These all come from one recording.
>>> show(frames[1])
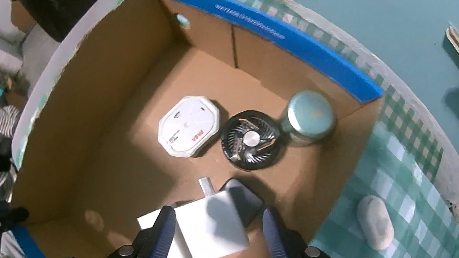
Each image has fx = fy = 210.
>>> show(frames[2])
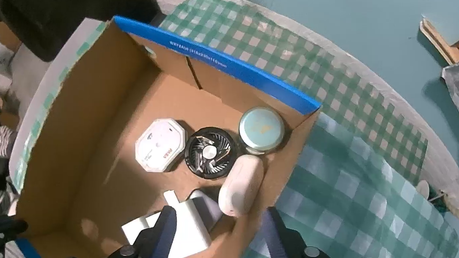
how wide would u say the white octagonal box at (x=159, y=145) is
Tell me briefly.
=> The width of the white octagonal box at (x=159, y=145) is 7.0 cm.
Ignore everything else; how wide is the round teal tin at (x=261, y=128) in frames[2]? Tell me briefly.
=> The round teal tin at (x=261, y=128) in frames[2] has a width of 4.6 cm.
